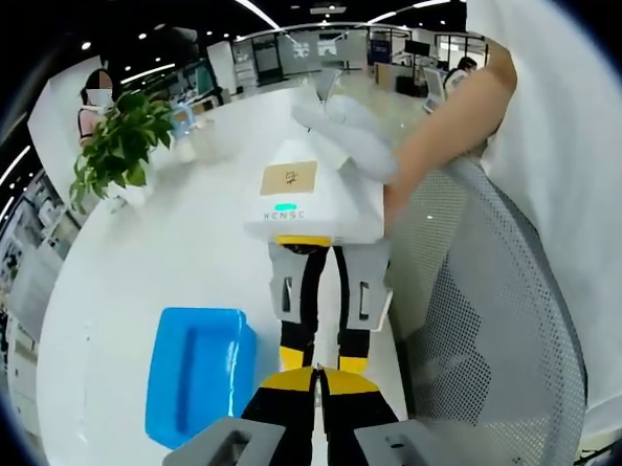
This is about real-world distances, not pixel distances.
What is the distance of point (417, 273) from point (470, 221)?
3.86 inches

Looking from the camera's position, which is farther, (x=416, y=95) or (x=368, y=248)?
(x=416, y=95)

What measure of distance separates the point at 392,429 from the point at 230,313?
0.206 metres

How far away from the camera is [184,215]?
44.0cm

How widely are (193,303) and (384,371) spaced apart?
277 mm

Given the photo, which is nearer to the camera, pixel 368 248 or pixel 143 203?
pixel 368 248

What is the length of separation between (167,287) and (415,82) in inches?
146.47

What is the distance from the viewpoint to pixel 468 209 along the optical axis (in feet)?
0.662

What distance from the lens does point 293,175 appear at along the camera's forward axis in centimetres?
8.9

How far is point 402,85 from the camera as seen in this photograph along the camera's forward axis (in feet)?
8.594

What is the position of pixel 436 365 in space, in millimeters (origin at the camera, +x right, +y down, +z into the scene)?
(144, 148, 189)

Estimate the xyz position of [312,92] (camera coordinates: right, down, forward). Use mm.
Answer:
(0, -812, 1088)

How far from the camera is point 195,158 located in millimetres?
644

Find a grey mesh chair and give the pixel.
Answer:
(497, 334)

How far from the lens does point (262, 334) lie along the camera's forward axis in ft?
0.798

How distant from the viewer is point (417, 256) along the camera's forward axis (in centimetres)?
26.3

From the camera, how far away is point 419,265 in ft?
0.847
